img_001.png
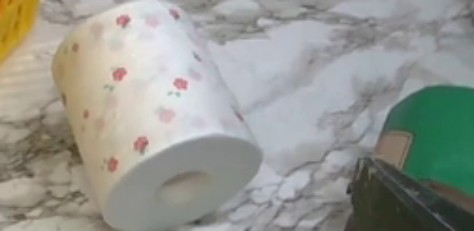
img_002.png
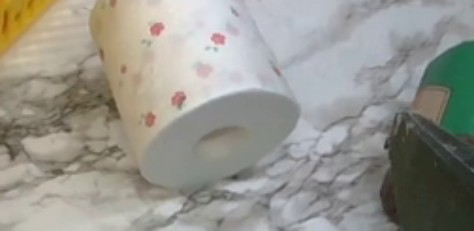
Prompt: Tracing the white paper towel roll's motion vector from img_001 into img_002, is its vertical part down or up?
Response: Up.

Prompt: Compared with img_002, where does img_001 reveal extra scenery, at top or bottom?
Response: Top.

